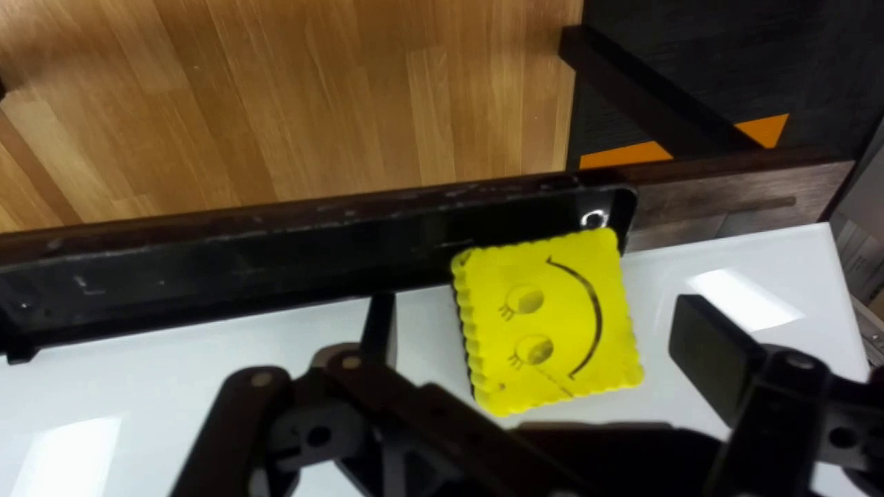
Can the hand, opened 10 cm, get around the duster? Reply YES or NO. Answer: YES
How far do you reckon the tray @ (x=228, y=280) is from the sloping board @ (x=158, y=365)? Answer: 4 cm
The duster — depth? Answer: 15 cm
